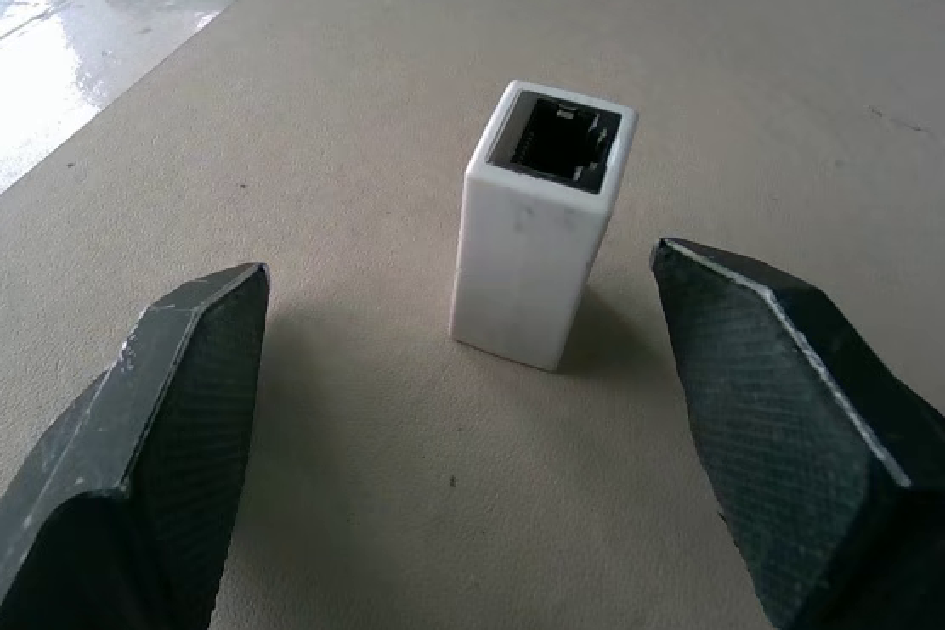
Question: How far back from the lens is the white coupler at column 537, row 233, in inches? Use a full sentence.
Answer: Seen from the camera, the white coupler at column 537, row 233 lies at a depth of 3.2 inches.

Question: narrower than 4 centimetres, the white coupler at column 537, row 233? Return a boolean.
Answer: true

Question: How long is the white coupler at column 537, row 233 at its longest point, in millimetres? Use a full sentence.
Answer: The true length of the white coupler at column 537, row 233, not its pixel size, is 39 millimetres.

